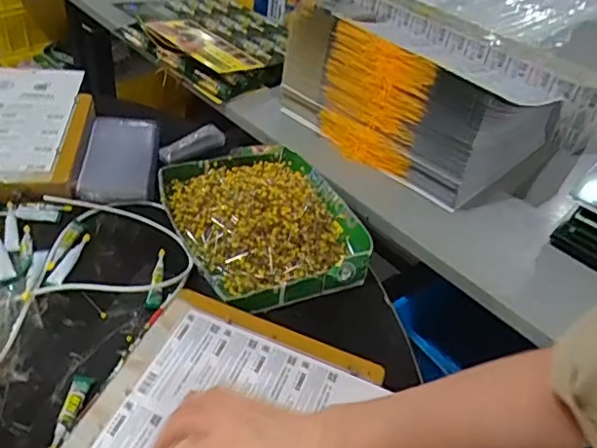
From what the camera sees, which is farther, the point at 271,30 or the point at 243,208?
the point at 271,30

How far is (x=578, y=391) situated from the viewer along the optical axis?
1.248 ft

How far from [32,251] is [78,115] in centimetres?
22.3

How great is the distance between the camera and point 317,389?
1.751ft

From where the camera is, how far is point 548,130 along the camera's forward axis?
1070 millimetres

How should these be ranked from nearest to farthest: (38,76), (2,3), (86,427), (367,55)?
1. (86,427)
2. (367,55)
3. (38,76)
4. (2,3)

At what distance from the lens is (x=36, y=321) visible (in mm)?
584

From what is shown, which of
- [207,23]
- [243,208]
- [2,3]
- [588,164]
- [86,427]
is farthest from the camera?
[2,3]

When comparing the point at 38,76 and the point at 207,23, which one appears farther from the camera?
the point at 207,23

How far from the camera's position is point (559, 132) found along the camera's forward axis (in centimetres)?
108.6

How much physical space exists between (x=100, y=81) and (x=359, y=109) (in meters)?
0.694

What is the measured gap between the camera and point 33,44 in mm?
1893

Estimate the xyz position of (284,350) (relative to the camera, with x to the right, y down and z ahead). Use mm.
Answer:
(-14, 123, 559)

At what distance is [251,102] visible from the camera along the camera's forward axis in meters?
0.987

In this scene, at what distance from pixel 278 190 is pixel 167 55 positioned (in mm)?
446

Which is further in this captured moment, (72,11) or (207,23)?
(72,11)

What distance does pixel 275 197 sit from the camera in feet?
2.310

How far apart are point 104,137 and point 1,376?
368mm

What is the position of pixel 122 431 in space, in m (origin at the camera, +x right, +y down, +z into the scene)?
(-0.148, 0.175, 0.473)

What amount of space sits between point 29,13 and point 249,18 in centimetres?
116.6

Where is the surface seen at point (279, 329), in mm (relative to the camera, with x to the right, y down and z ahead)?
(-19, 106, 576)

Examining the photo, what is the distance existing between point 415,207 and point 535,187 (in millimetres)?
453

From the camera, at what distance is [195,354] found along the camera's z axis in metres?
0.543
